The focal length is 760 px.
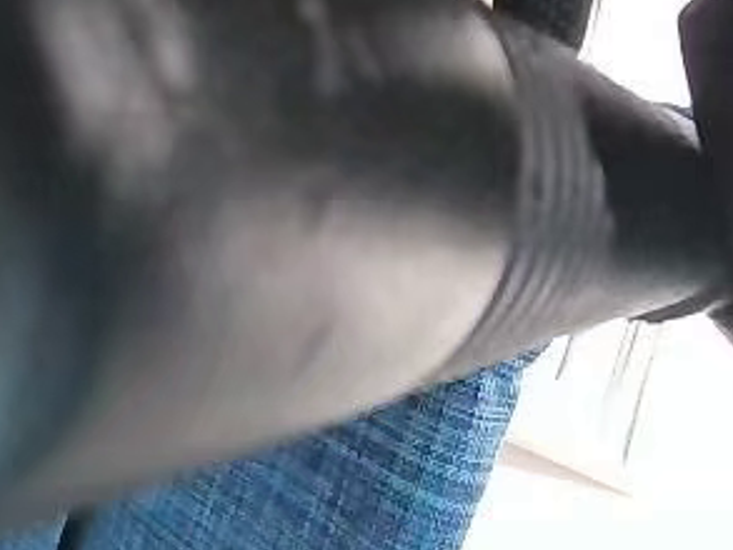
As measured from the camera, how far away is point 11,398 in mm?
50

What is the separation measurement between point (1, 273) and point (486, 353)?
0.05m

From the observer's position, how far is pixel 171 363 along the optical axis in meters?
0.06

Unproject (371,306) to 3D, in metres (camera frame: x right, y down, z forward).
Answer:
(0.001, 0.002, 0.065)

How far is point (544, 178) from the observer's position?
0.222 ft

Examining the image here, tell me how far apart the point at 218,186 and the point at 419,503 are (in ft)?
0.34

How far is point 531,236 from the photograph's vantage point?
0.07 m

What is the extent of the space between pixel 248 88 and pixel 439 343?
0.105 feet

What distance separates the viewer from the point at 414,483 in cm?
14.0

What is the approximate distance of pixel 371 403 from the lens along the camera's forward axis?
7.2 cm

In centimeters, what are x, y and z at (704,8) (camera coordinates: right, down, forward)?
(3.3, -2.6, 7.0)

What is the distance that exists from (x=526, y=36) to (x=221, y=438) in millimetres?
44

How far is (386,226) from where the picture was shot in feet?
0.20

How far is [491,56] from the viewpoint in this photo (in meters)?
0.06

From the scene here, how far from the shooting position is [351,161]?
2.20 inches

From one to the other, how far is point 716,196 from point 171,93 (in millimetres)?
61

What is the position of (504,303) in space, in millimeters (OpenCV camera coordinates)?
(13, 3, 73)
